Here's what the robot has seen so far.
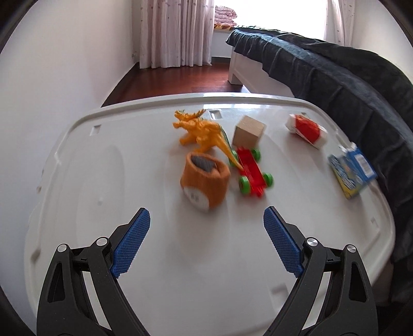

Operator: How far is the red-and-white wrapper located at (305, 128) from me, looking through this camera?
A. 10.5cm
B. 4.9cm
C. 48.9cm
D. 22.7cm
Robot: D.
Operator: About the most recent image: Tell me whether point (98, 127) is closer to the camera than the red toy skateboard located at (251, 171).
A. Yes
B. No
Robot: B.
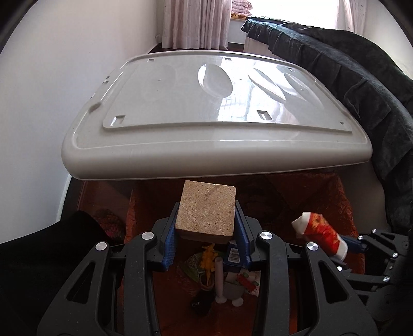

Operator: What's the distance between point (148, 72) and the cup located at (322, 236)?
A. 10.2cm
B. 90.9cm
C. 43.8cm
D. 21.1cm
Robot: C.
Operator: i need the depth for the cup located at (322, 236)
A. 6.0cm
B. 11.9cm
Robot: B.
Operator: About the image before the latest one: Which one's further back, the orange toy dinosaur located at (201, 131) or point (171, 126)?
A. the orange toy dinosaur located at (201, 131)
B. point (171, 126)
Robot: B.
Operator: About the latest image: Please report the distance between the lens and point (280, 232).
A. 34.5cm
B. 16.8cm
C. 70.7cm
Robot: A.
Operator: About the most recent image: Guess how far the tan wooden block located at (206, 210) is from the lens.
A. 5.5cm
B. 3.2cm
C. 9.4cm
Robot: C.
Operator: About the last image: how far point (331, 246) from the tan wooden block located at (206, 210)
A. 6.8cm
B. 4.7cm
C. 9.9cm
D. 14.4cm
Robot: D.
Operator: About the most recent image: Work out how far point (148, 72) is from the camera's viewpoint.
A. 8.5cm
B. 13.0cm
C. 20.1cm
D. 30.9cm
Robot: D.
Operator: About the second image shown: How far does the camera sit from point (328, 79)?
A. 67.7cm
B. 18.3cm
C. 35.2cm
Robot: C.
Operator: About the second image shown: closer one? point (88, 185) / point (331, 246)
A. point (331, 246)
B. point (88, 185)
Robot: A.
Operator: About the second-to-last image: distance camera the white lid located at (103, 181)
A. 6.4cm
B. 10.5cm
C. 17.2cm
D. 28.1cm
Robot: C.
